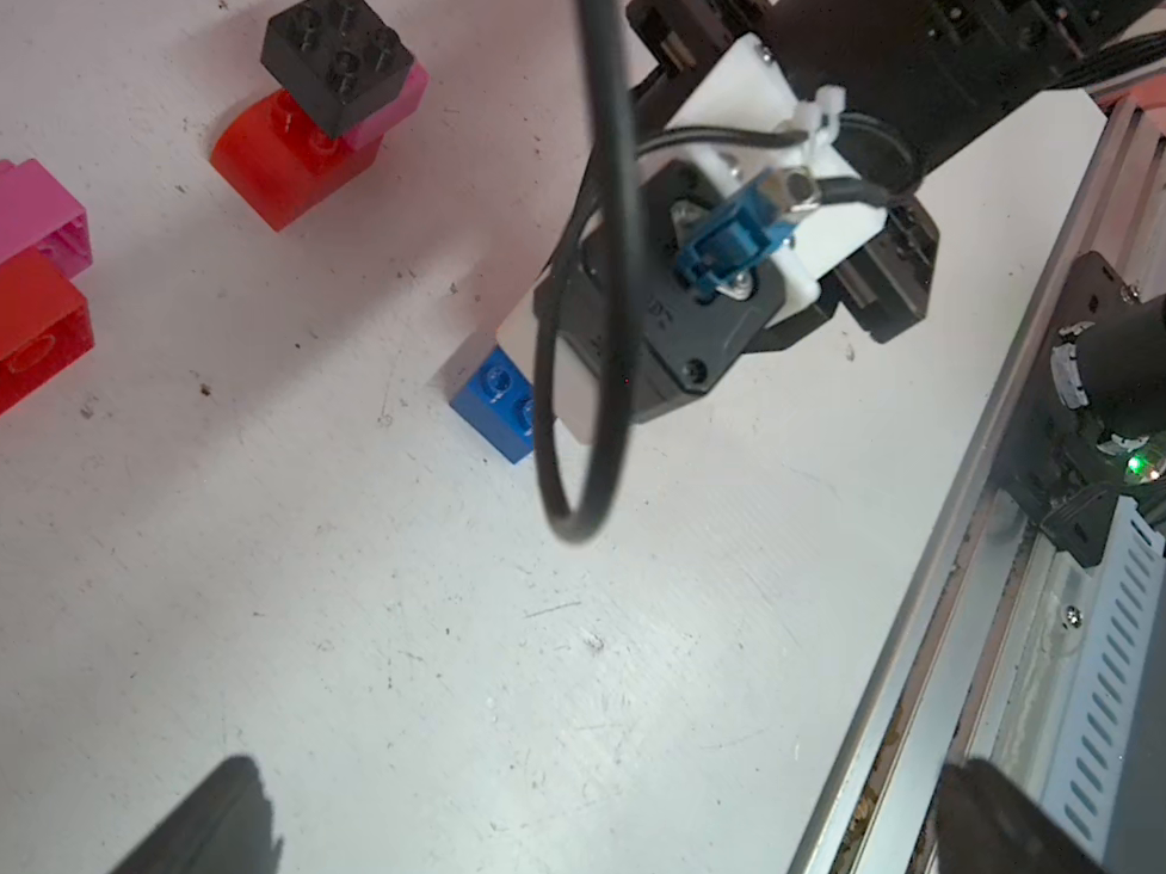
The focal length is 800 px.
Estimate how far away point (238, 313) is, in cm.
25.9
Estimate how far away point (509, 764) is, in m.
0.25
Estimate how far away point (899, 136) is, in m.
0.19
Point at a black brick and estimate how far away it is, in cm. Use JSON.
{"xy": [333, 56], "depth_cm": 23.9}
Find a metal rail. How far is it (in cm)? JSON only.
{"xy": [911, 638], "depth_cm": 34.1}
